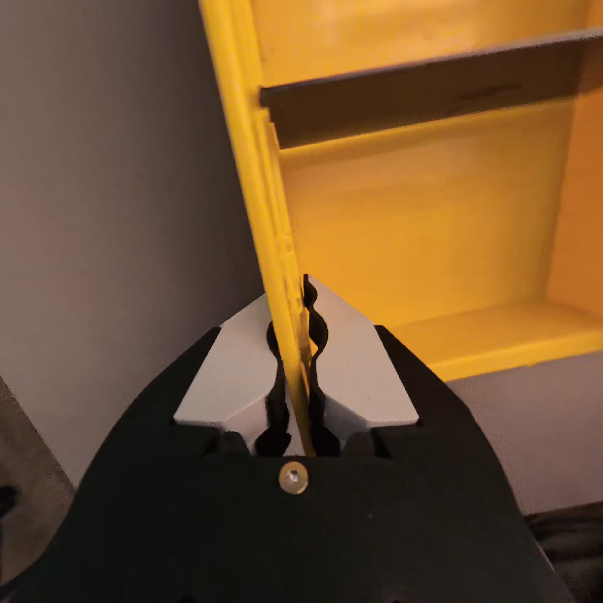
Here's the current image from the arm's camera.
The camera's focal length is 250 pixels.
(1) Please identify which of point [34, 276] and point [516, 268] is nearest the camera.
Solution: That would be point [34, 276].
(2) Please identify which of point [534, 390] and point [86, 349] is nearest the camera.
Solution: That would be point [86, 349].
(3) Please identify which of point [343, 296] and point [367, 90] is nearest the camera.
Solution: That would be point [367, 90].
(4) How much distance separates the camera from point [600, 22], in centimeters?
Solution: It's roughly 13.9 cm from the lens.
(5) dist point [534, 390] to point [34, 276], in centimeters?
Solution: That's roughly 40.0 cm.
